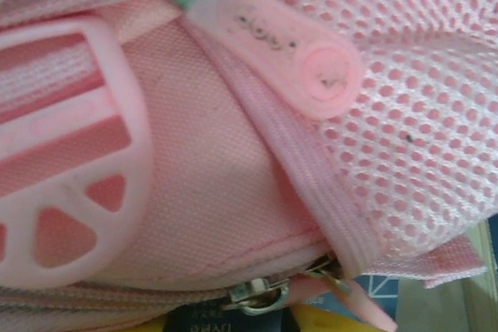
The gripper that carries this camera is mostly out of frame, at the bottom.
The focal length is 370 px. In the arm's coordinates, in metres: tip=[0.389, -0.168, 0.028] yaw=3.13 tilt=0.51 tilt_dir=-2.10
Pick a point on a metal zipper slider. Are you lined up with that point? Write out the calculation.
Metal zipper slider: at (260, 294)
Spot straight below the gripper: (224, 308)
Error right in the image ≈ 0.003 m
Error up in the image ≈ 0.010 m
Image right, in the arm's axes = (cos(yaw), sin(yaw)) = (cos(3.13), sin(3.13)) = (-1.000, 0.012)
Image up, in the arm's axes = (-sin(yaw), cos(yaw)) = (-0.012, -1.000)
Move = error right × image right + error up × image up = 0.003 × (-1.000, 0.012) + 0.010 × (-0.012, -1.000) = (-0.003, -0.010) m
Goal = tip + move = (0.389, -0.168) + (-0.003, -0.010) = (0.386, -0.178) m
Length of the move = √((-0.003)² + (-0.010)²) = 0.010 m
Lined up (within 0.02 m)? 0.010 < 0.02, so yes
